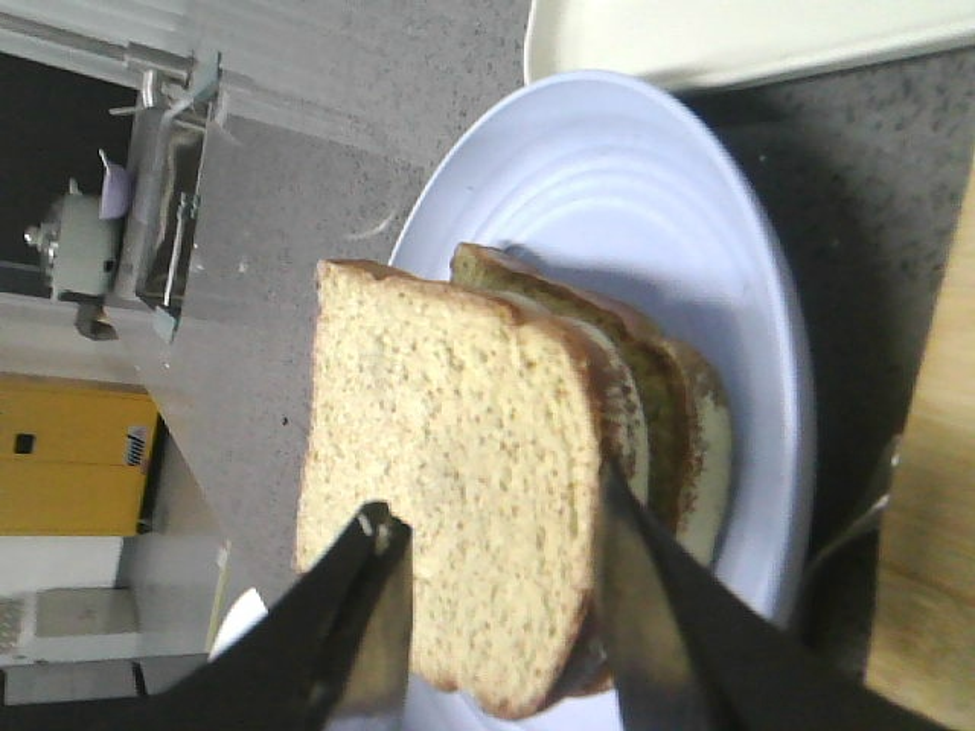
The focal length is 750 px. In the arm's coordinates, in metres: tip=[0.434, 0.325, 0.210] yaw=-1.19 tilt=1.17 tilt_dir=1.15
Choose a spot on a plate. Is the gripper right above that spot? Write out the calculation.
Plate: pixel (590, 171)
Spot straight below the gripper: (786, 567)
Error right in the image ≈ -0.052 m
Error up in the image ≈ 0.123 m
Image right, in the arm's axes = (cos(yaw), sin(yaw)) = (cos(-1.19), sin(-1.19)) = (0.372, -0.928)
Image up, in the arm's axes = (-sin(yaw), cos(yaw)) = (0.928, 0.372)
Move = error right × image right + error up × image up = -0.052 × (0.372, -0.928) + 0.123 × (0.928, 0.372) = (0.095, 0.094) m
Target = tip + move = (0.434, 0.325) + (0.095, 0.094) = (0.529, 0.419) m
Length of the move = √(0.095² + 0.094²) = 0.134 m
Lined up (within 0.02 m)? 0.134 ≥ 0.02, so no
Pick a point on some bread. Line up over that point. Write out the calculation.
Bread: pixel (462, 402)
Spot straight below the gripper: (786, 567)
Error right in the image ≈ -0.059 m
Error up in the image ≈ 0.044 m
Image right, in the arm's axes = (cos(yaw), sin(yaw)) = (cos(-1.19), sin(-1.19)) = (0.372, -0.928)
Image up, in the arm's axes = (-sin(yaw), cos(yaw)) = (0.928, 0.372)
Move = error right × image right + error up × image up = -0.059 × (0.372, -0.928) + 0.044 × (0.928, 0.372) = (0.019, 0.071) m
Target = tip + move = (0.434, 0.325) + (0.019, 0.071) = (0.453, 0.396) m
Length of the move = √(0.019² + 0.071²) = 0.073 m
Lined up before the move (within 0.02 m)? 0.073 ≥ 0.02, so no
